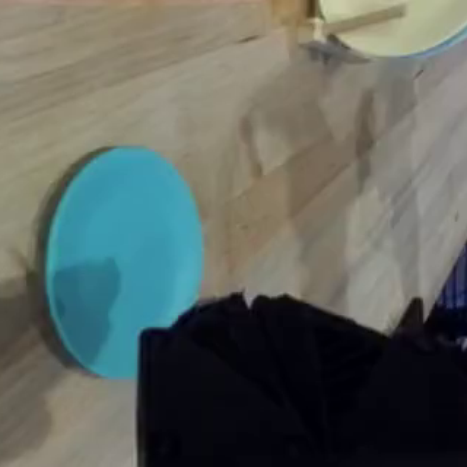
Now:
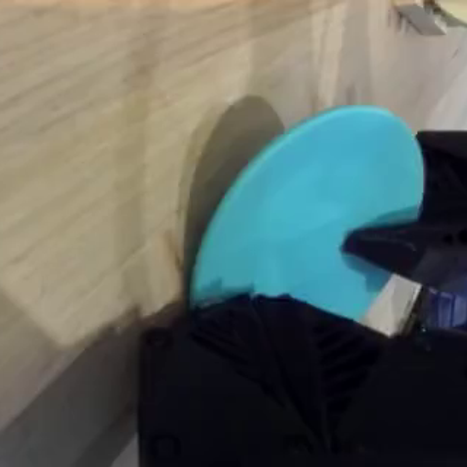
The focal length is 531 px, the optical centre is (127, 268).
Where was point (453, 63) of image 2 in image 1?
[417, 82]
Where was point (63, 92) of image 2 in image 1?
out of view
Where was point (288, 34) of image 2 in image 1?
[144, 83]
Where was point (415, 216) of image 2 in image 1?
hidden
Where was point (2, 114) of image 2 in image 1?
out of view
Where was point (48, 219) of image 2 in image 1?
out of view
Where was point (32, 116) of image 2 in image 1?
out of view
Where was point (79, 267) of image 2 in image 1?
out of view
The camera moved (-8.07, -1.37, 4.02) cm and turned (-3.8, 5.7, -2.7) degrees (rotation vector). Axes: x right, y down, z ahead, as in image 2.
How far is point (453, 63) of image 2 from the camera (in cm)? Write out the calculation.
In image 1: (417, 82)
Lens distortion: small
Without the rotation = (417, 82) rotated by (3.8, -5.7, 2.7) degrees = (367, 64)
Shift in x = 367 - 453 = -86 px
Pixels from centre = 367 - 127 = 240 px
Depth = (focal length * move right - pixels from centre * move ahead) / shift = (531 * (-8.07) - 240 * 4.02) / (-86) = (-4285.17 - 964.8) / (-86) = -5249.97 / (-86) = 61.0 cm
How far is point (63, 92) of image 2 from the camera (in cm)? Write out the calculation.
In image 1: out of view, so can't triangulate
Depth ~ 12.6 cm
